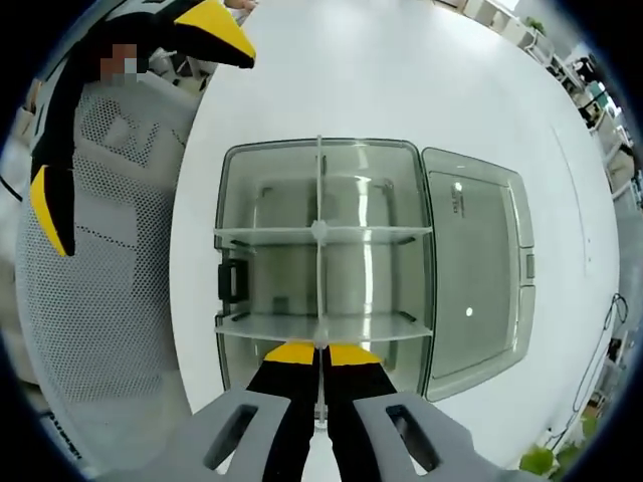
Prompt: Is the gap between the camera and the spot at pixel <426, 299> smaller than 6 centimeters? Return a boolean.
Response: false

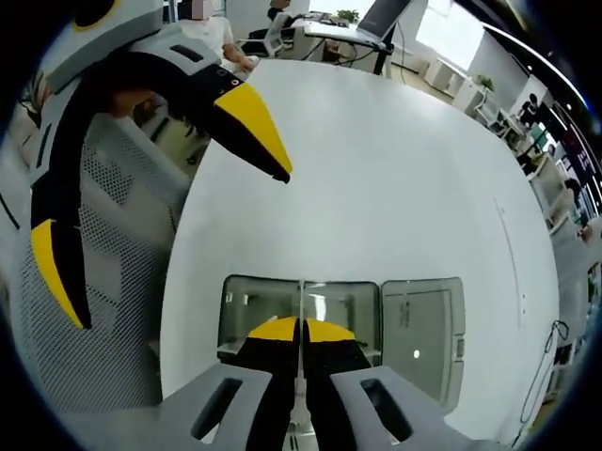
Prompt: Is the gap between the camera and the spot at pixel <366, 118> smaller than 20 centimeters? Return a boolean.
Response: false

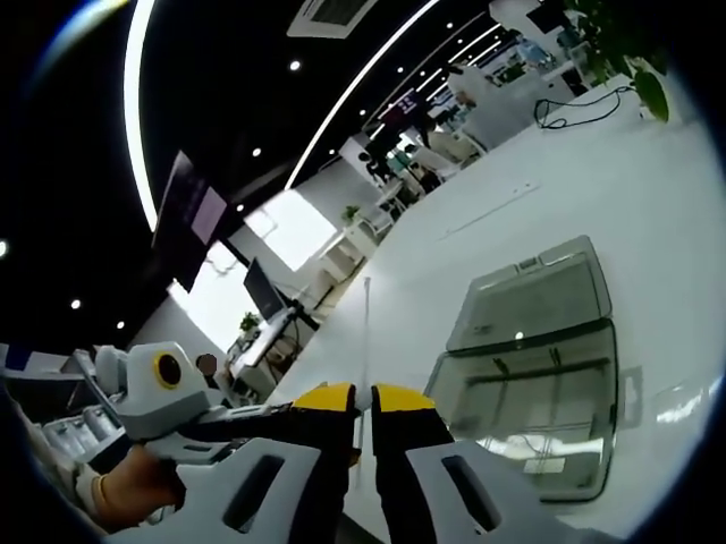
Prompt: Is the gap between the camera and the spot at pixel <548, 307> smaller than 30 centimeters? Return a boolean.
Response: true

